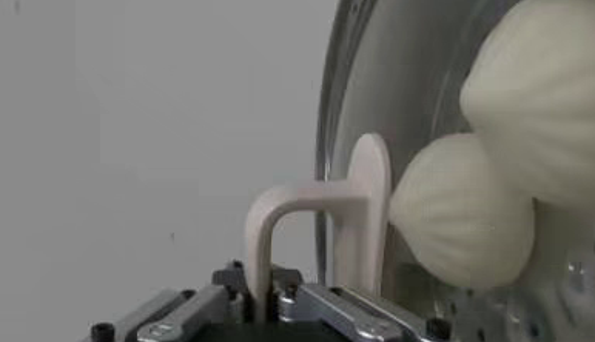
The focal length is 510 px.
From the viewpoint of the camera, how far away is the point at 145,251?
49.6 centimetres

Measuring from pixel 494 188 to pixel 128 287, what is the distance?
1.260 ft

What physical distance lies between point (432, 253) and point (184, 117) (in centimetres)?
30.1

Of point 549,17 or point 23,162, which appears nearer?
point 549,17

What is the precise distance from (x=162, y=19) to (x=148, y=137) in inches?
4.49

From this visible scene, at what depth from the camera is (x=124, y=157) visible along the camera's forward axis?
0.477 m

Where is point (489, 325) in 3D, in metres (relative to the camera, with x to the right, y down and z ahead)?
(0.100, 0.082, 0.286)

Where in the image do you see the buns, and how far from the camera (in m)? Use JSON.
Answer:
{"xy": [584, 90], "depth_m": 0.172}

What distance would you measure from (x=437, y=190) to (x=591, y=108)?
0.284 ft

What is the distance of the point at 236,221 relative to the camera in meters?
0.509

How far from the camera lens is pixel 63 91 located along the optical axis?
45.6 centimetres

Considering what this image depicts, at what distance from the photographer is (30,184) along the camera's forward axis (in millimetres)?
463

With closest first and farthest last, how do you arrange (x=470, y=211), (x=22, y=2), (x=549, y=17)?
(x=549, y=17)
(x=470, y=211)
(x=22, y=2)

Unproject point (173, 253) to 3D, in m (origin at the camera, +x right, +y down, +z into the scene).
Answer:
(-0.126, 0.083, 0.502)

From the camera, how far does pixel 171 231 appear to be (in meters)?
0.498

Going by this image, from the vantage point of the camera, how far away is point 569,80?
17.4 centimetres

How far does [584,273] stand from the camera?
0.219m

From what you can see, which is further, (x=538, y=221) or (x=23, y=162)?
(x=23, y=162)
